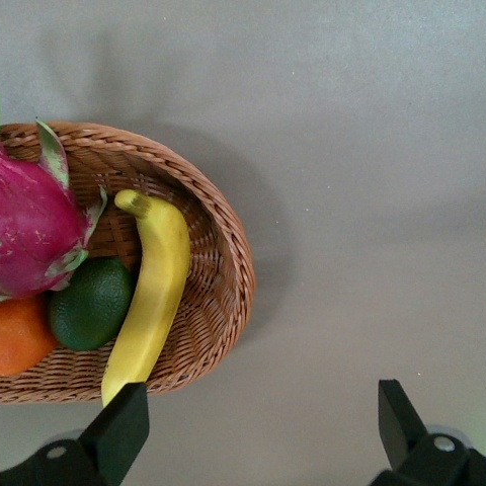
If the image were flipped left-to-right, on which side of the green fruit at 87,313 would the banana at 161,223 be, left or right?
Left.
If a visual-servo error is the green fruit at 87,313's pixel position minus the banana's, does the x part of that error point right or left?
Left.
